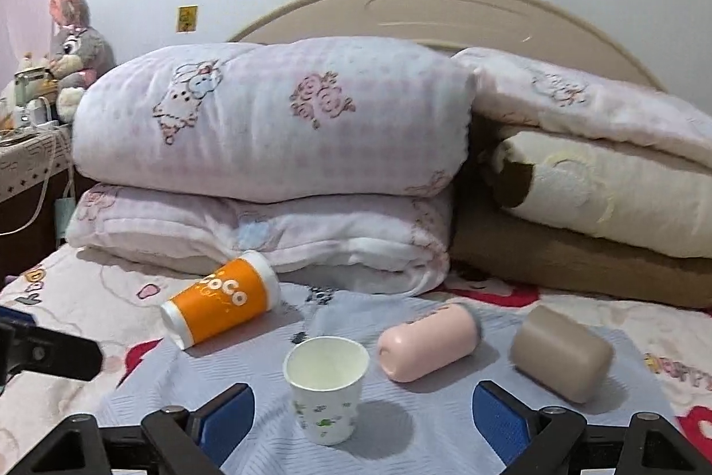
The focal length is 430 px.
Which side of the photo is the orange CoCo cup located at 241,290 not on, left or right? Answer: Right
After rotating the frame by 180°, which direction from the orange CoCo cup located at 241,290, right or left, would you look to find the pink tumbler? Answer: Left
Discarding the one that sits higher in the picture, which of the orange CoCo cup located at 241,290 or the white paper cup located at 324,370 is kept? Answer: The white paper cup
